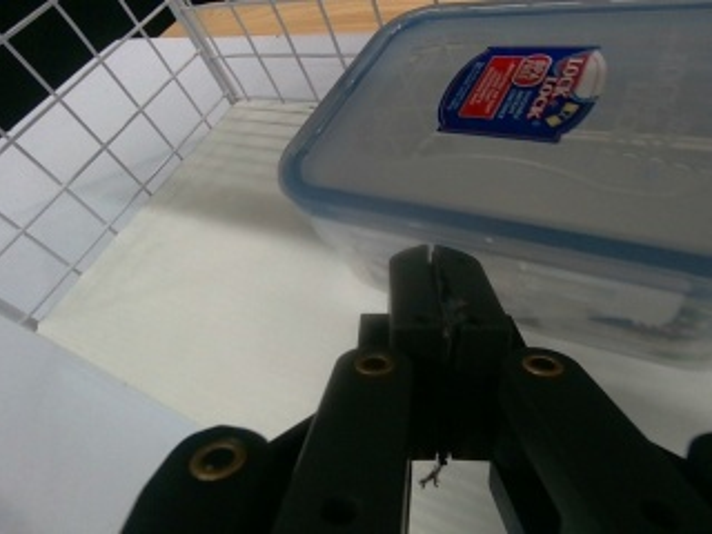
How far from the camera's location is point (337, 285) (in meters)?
0.170

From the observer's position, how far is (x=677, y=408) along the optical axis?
11.2 centimetres

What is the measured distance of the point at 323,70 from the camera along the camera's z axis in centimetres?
26.0

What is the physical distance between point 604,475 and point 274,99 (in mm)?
248

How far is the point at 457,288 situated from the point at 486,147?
0.045 m

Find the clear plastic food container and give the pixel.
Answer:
(601,167)

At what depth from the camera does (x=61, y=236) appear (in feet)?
0.912

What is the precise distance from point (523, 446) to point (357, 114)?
104 mm

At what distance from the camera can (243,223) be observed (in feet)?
0.682

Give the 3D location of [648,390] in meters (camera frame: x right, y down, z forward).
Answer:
(0.072, 0.030, 0.114)

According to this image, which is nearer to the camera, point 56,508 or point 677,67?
point 677,67

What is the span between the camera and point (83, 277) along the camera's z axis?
22.4 cm

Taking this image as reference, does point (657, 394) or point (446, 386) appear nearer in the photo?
point (446, 386)

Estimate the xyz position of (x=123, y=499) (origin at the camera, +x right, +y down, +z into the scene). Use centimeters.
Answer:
(-7.8, 7.9, 16.7)

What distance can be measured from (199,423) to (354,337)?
5.7 centimetres

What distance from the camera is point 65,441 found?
19.0 cm

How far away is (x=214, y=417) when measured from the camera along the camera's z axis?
15.7cm

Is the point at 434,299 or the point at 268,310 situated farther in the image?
the point at 268,310
